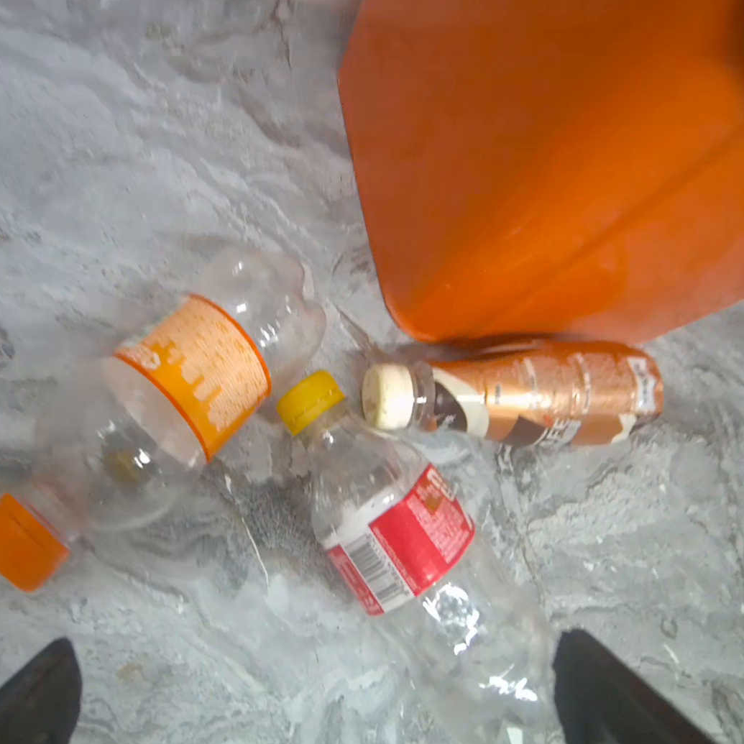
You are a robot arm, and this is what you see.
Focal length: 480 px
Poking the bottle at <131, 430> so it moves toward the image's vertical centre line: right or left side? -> left
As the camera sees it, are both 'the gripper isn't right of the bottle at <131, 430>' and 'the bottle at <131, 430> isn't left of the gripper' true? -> no
